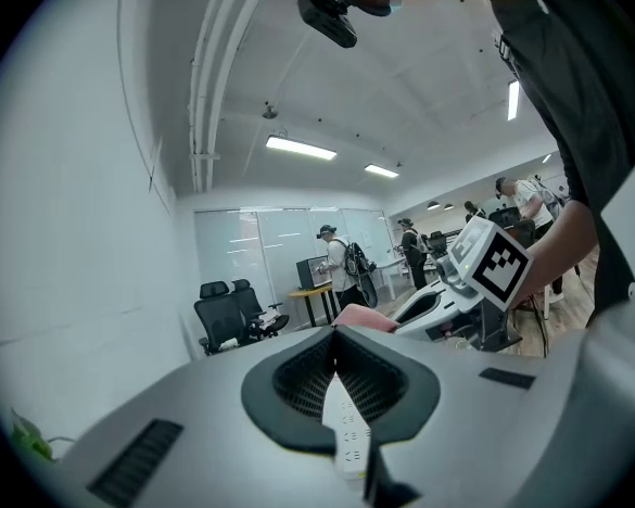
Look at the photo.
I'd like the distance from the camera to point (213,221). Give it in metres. Roughly 2.56 m.
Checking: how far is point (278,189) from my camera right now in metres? Roughly 3.32 m.
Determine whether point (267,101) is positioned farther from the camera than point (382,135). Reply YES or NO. NO.
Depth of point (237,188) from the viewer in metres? Roughly 2.85 m.
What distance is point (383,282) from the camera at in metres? Roughly 4.52 m.
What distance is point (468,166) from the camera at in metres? Roughly 3.18 m.
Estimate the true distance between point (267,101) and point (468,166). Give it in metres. Roughly 5.20 m.
